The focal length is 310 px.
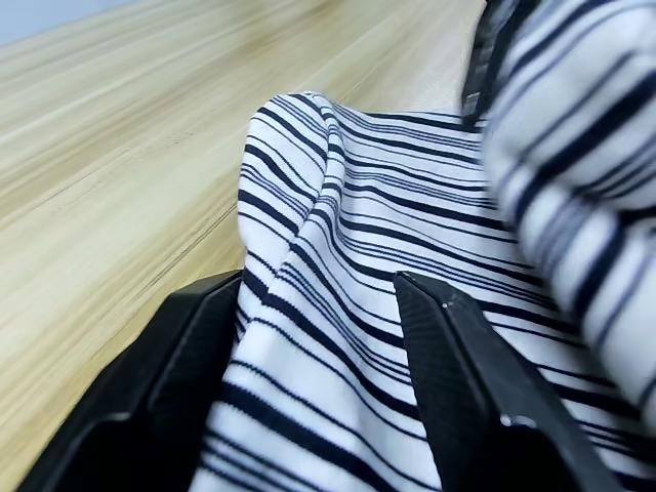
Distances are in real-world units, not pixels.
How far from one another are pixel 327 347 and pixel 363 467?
30mm

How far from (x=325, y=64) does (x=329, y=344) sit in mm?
308

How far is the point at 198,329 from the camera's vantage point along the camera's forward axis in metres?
0.07

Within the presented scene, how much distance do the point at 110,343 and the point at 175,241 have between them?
0.05 metres

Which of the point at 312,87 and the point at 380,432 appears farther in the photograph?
the point at 312,87

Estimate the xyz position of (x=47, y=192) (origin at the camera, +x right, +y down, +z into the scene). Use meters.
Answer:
(-0.174, -0.044, 0.190)

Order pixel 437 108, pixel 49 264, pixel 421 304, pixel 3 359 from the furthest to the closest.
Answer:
1. pixel 437 108
2. pixel 49 264
3. pixel 3 359
4. pixel 421 304

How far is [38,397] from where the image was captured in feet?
0.34

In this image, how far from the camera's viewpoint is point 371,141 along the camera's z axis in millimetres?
195

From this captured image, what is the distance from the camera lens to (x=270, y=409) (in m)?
0.07

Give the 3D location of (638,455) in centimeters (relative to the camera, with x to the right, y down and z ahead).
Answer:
(8.7, 5.5, 8.6)

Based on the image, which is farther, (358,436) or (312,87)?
(312,87)

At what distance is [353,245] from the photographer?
0.423 ft

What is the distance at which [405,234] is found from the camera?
0.14 meters

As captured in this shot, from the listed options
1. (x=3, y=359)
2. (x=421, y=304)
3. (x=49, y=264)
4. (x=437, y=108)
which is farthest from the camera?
(x=437, y=108)

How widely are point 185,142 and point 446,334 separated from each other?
222 mm

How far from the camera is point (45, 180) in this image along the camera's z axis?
200mm

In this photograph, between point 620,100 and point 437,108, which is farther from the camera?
point 437,108

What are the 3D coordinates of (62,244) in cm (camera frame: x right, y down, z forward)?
(-13.4, -1.0, 15.5)

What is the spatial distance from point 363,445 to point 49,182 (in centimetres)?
24.3

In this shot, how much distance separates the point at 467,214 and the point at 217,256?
11.8 centimetres

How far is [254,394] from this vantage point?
2.77 inches

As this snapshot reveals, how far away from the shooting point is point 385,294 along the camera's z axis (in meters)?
0.11
